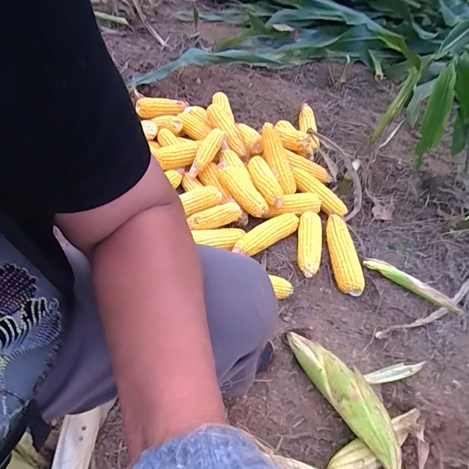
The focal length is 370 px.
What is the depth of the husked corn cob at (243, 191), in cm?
95.6
